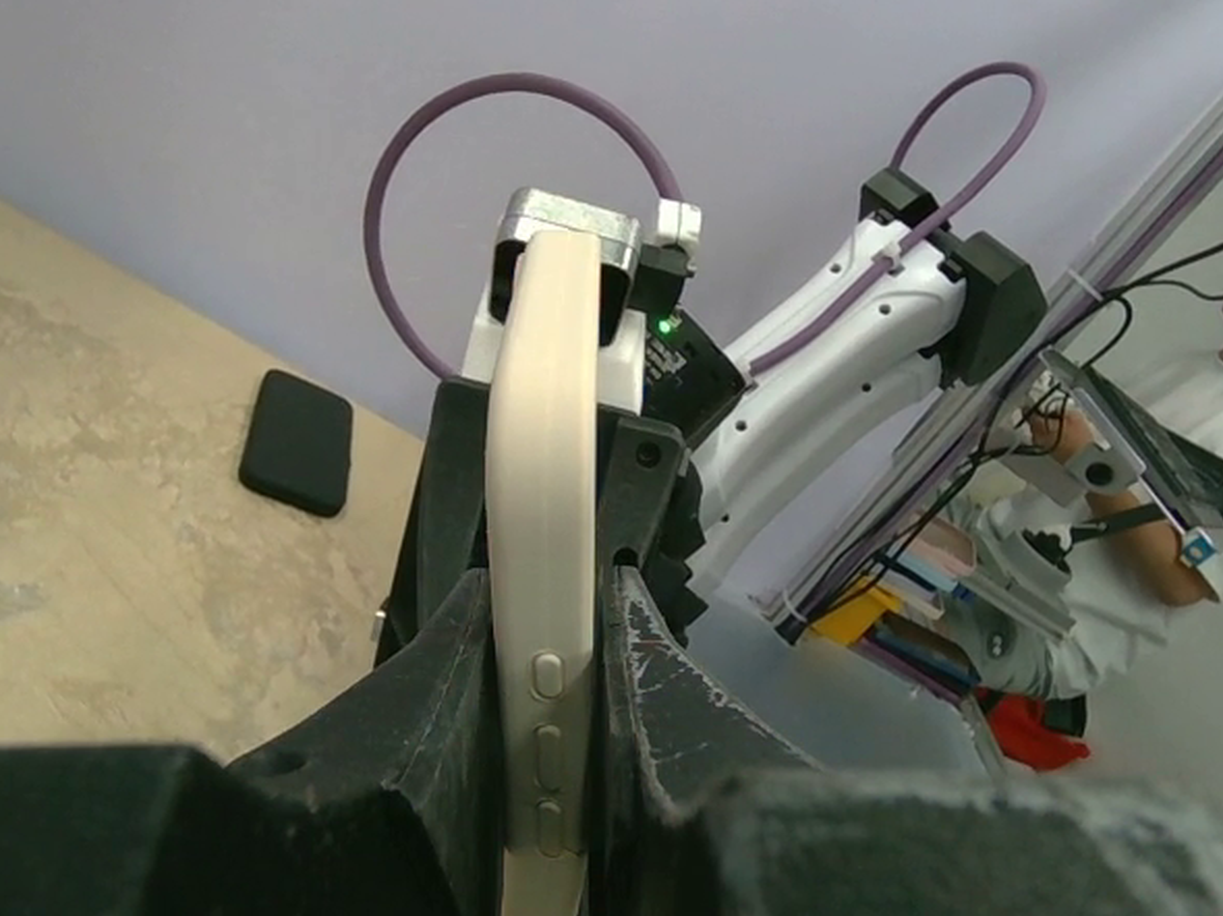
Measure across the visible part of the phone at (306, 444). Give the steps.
Actual size ≈ 7.3 cm
Edge pixels: (249, 427), (348, 458)
Size in the image = √((348 − 249)² + (458 − 427)²) = 104 px
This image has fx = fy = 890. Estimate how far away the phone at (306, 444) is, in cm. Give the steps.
Depth = focal length × actual size / size in the image = 890 × 7.3 / 104 = 62.5 cm
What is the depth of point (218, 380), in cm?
67.8
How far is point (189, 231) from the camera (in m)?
0.740
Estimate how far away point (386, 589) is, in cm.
60.1
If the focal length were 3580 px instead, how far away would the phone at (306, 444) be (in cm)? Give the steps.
Depth = focal length × actual size / size in the image = 3580 × 7.3 / 104 = 251.3 cm
